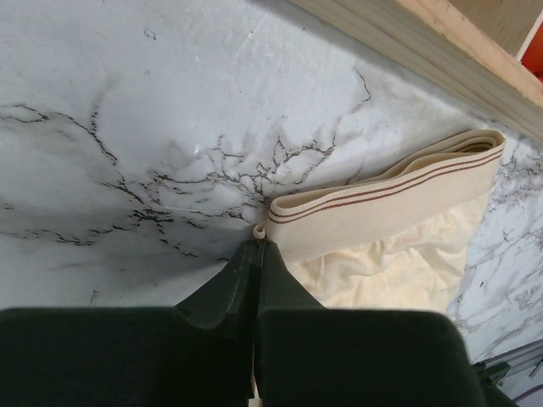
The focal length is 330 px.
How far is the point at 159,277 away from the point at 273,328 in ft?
0.38

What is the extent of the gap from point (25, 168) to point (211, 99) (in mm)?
60

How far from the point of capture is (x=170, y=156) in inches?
4.53

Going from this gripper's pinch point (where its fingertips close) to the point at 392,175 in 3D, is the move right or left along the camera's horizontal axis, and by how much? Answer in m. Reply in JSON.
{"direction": "right", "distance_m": 0.068}

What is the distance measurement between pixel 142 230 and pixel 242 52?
0.237 ft

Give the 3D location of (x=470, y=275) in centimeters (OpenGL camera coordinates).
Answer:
(17.7, -6.1, -29.7)

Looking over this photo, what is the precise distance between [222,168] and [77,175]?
0.05 meters

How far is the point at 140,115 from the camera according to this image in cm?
10.4

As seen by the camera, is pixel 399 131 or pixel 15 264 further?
pixel 399 131

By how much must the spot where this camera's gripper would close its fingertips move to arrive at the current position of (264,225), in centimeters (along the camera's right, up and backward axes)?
(0.2, 1.1, -0.1)

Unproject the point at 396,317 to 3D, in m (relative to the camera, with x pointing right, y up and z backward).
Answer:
(0.012, -0.011, -0.034)

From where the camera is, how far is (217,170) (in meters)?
0.13

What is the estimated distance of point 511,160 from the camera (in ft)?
0.78

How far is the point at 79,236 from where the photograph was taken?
0.11m

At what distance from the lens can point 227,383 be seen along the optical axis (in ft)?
0.21

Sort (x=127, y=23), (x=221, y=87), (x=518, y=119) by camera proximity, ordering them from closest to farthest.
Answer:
(x=127, y=23) → (x=221, y=87) → (x=518, y=119)

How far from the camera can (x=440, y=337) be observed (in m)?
0.03

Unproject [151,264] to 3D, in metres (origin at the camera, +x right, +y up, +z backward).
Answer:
(-0.049, -0.022, -0.131)

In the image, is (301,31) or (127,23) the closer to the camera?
(127,23)

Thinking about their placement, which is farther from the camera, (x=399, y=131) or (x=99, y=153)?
(x=399, y=131)

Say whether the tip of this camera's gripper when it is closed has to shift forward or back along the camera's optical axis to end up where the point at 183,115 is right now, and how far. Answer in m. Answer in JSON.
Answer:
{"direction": "back", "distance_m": 0.038}

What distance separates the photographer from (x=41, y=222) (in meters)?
0.10

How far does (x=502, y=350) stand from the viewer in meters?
0.50

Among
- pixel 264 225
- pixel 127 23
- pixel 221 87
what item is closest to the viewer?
pixel 127 23

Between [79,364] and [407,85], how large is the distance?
16.4cm

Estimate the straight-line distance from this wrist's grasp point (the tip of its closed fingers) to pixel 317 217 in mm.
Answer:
31
